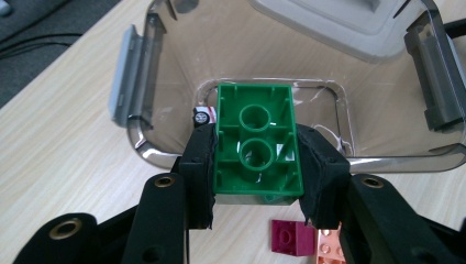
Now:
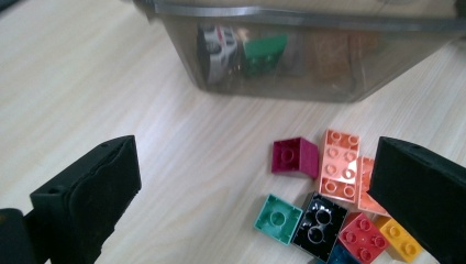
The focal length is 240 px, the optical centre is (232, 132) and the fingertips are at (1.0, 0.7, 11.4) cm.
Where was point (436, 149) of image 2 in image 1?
[424, 211]
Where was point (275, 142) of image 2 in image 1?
[273, 221]
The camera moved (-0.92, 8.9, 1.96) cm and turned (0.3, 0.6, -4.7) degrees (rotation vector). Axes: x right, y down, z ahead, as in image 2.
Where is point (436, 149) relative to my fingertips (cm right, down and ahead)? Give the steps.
Match in image 1: (424, 211)
Lens distortion: small
With the camera's turn undone = (424, 211) rotated by (-0.3, -0.6, 4.7) degrees = (413, 227)
Parallax in y = 227 - 149 = 78 px
Pixels from centre = 227 - 132 = 95 px
Depth = (focal length · move down - pixels from centre · move ahead) / parallax = (240 · 8.9 - 95 · 1.96) / 78 = (2136 - 186.2) / 78 = 1949.8 / 78 = 25.0 cm
Right of the camera ≈ 21.6 cm
Down from the camera ≈ 1.8 cm
Offset = (right, down, depth) - fingertips = (21.6, 1.8, 25.0) - (1.0, 0.7, 11.4) = (20.6, 1.1, 13.6) cm
Between the fingers? no
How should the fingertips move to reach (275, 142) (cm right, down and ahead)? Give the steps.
Match in image 1: (273, 221)
Lens distortion: small
With the camera's turn undone = (273, 221) rotated by (-0.3, -0.6, 4.7) degrees = (263, 225)
Parallax in y = 225 - 142 = 83 px
Pixels from centre = 225 - 132 = 93 px
Depth = (focal length · move down - pixels from centre · move ahead) / parallax = (240 · 8.9 - 93 · 1.96) / 83 = (2136 - 182.28) / 83 = 1953.72 / 83 = 23.5 cm
Right of the camera = (x - centre x) · depth / focal length = (275 - 232) · 23.5 / 240 = 4.2 cm
Down from the camera = (y - centre y) · depth / focal length = (142 - 132) · 23.5 / 240 = 1.0 cm
Offset = (right, down, depth) - fingertips = (4.2, 1.0, 23.5) - (1.0, 0.7, 11.4) = (3.2, 0.3, 12.1) cm
Between the fingers? no
